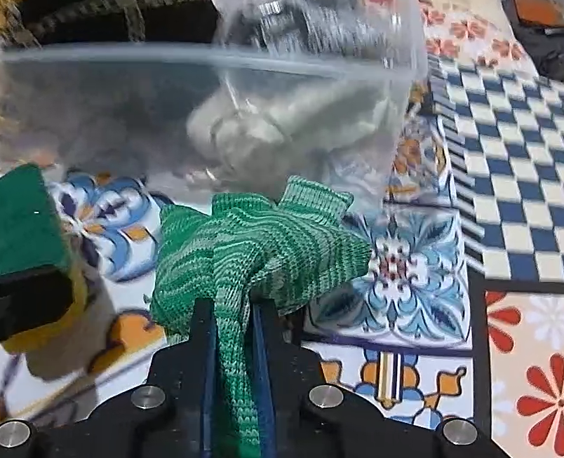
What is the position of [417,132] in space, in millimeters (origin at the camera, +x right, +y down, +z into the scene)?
(73, -50, 220)

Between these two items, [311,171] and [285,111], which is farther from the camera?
[311,171]

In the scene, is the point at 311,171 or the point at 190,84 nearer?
the point at 190,84

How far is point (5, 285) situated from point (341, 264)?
0.100 meters

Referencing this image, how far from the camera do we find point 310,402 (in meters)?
0.080

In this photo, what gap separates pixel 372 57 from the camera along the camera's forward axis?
186 millimetres

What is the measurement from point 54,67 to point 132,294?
3.84 inches

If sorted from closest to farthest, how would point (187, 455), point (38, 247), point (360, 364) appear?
point (187, 455), point (38, 247), point (360, 364)

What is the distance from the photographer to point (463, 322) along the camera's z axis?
0.153m

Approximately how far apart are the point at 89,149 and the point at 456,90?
214mm

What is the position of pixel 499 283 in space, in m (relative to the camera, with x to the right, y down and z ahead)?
(0.091, 0.023, 0.163)

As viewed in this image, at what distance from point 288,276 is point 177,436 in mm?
60

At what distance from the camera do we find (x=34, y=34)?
0.144m

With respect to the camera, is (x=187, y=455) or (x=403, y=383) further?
(x=403, y=383)

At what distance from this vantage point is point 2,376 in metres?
0.137

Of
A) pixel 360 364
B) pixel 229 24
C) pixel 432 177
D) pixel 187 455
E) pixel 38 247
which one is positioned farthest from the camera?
pixel 432 177

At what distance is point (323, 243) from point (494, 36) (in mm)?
392

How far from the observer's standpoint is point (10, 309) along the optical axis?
0.333 feet

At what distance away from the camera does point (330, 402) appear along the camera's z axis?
0.080m

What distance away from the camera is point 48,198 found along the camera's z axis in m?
0.139

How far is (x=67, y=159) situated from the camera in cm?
20.3

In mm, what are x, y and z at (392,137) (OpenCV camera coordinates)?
(39, -31, 145)

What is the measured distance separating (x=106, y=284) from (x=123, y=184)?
2.23 inches
